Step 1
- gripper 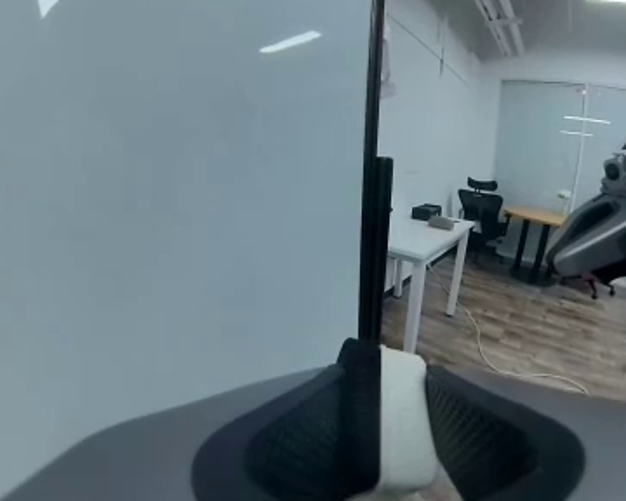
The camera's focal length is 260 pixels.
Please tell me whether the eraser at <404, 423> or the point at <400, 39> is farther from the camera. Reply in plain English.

The point at <400, 39> is farther.

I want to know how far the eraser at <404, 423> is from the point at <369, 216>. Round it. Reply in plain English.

22 cm or so.

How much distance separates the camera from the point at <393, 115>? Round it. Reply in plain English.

Approximately 165 cm.

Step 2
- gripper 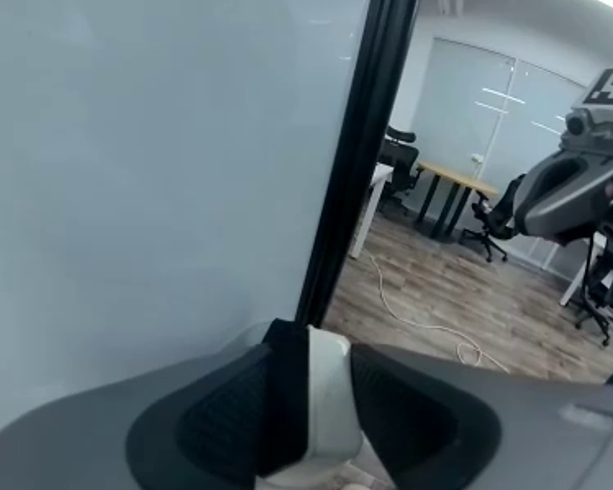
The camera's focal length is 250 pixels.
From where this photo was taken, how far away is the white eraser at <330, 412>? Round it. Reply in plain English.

Approximately 9 cm.

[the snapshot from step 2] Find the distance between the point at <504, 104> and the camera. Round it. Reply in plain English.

That's 215 cm.

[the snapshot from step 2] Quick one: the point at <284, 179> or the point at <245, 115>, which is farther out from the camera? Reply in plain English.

The point at <284, 179> is further away.

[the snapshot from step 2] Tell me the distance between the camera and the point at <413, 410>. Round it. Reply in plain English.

About 7 cm.

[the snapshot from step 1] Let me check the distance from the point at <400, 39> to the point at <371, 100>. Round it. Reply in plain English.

Somewhere around 192 cm.

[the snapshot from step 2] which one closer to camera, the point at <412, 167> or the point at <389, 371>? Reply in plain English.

The point at <389, 371>, I think.

